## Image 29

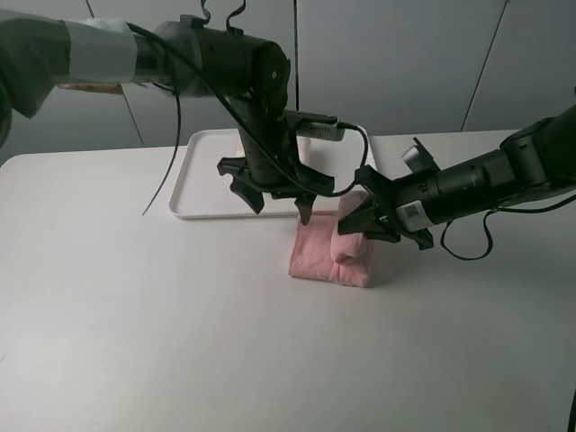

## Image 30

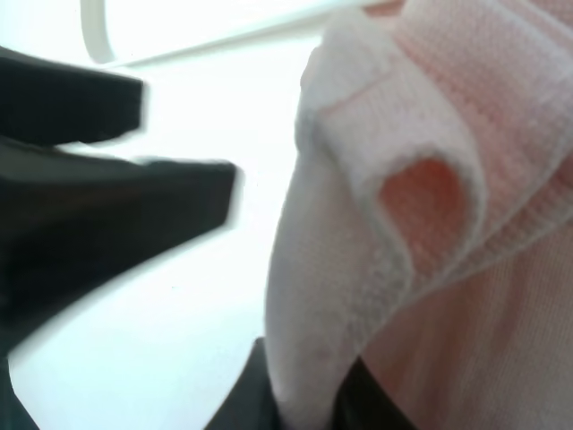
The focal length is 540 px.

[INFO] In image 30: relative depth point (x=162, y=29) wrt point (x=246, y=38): 2.1 inches.
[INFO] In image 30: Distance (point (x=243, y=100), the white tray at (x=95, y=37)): 6.6 inches.
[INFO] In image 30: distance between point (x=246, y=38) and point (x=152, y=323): 8.2 inches.
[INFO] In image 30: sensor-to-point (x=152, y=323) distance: 14.4 inches.
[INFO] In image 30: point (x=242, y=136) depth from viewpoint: 10.1 inches.
